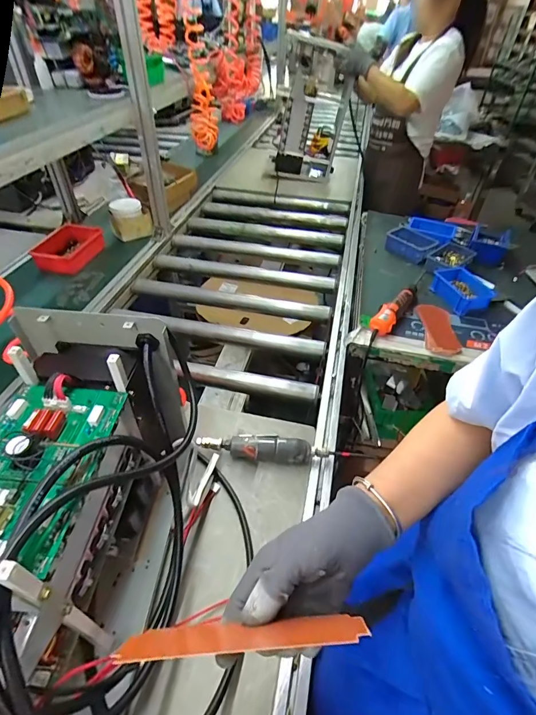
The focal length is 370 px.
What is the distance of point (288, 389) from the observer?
834 mm

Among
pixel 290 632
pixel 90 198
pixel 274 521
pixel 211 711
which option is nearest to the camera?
pixel 290 632

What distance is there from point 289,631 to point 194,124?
1640 mm

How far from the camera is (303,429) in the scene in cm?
73.1

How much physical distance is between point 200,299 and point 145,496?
0.654 meters

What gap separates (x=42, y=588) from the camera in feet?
1.017

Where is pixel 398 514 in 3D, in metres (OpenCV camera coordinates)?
(0.120, 0.144, 0.345)

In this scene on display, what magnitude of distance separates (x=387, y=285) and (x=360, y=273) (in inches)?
3.61

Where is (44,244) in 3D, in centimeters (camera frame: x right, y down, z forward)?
(-67.1, -33.9, 112.4)

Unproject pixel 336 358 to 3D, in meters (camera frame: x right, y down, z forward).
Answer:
(0.160, 0.002, 0.876)

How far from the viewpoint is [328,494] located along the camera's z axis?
2.108 ft

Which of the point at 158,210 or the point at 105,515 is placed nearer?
the point at 105,515

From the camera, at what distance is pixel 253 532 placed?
1.941 feet

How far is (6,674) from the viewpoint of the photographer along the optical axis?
268mm

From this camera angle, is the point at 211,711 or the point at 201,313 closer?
the point at 211,711

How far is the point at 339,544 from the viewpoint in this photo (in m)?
0.315

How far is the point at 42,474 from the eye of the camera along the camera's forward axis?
371mm

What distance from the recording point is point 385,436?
1188 mm

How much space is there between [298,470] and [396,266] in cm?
75.3

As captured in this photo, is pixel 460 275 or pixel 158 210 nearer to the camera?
pixel 460 275

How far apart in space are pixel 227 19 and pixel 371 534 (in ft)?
8.154

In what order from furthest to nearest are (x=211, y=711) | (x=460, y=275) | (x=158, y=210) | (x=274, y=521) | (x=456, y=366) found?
1. (x=158, y=210)
2. (x=460, y=275)
3. (x=456, y=366)
4. (x=274, y=521)
5. (x=211, y=711)

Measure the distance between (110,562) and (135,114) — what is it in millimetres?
1100
